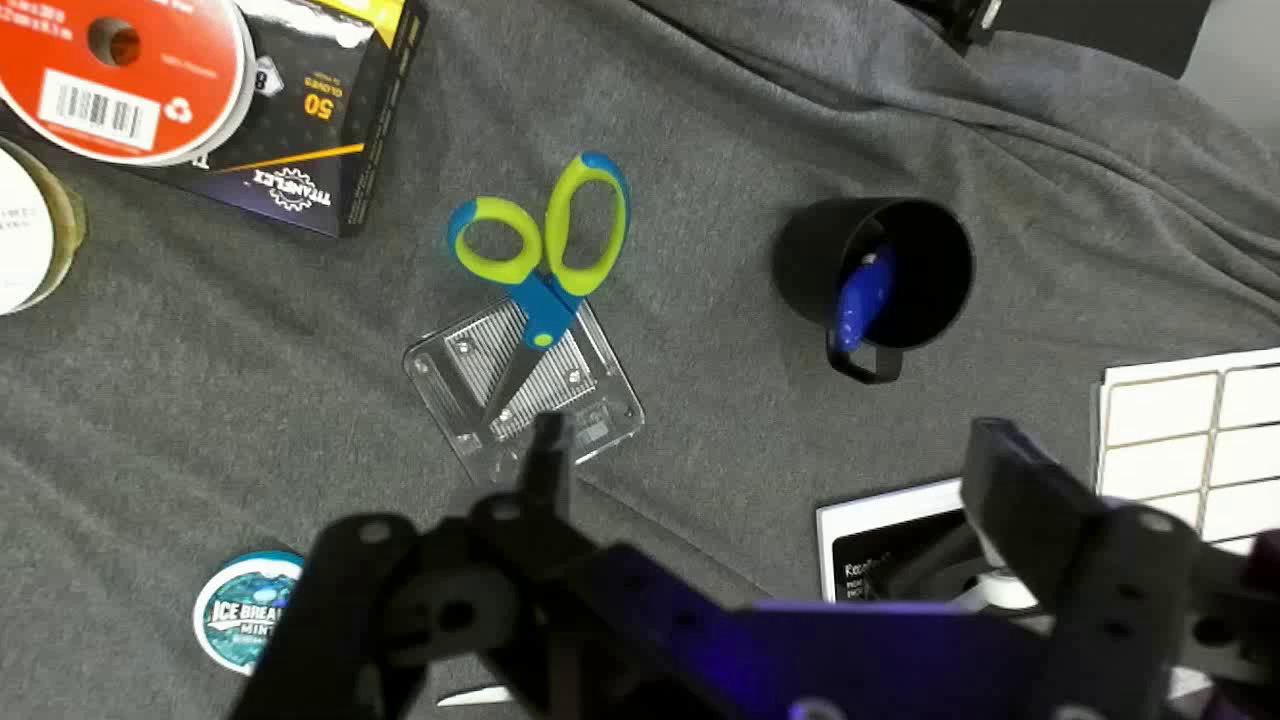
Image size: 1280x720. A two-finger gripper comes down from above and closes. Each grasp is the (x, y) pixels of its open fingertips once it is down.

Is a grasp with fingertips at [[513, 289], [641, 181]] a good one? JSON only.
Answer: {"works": false, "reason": "slips"}

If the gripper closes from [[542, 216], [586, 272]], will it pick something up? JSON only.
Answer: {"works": false, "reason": "too_narrow"}

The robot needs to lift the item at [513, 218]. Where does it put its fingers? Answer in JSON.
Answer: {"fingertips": [[494, 182], [589, 312]]}

